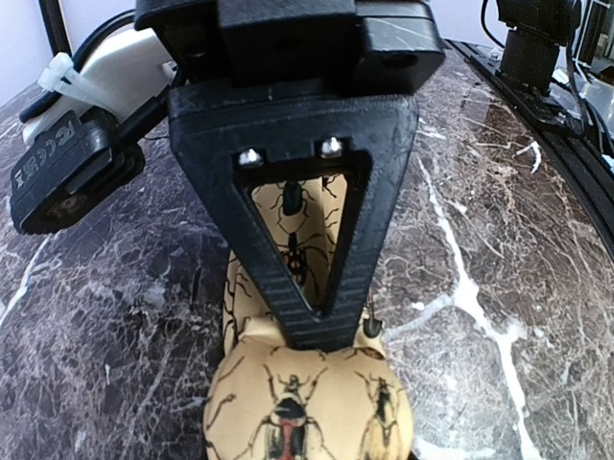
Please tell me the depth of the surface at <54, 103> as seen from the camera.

8.0 cm

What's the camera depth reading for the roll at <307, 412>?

5.9 cm

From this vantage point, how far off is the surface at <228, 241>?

8.8 cm

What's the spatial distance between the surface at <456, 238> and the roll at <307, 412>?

12.2 cm

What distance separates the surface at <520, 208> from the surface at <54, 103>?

22.6 cm

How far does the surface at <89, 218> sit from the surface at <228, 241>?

12.8 cm

